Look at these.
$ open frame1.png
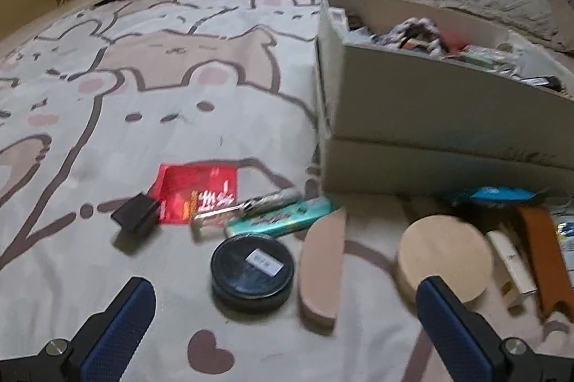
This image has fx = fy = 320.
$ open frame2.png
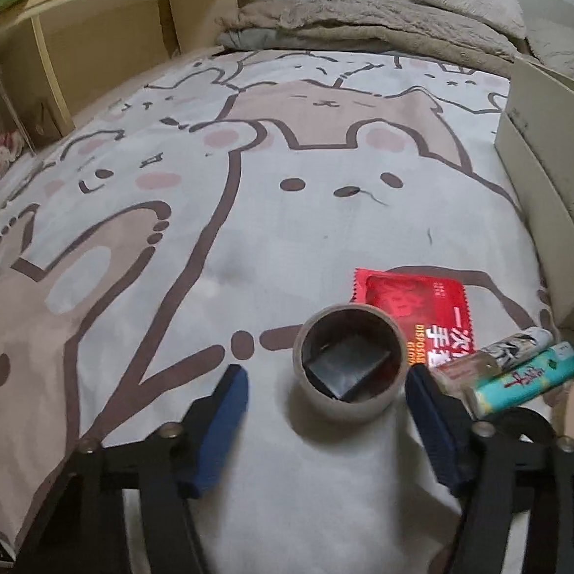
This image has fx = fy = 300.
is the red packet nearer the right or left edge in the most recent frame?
Right.
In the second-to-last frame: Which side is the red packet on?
Left.
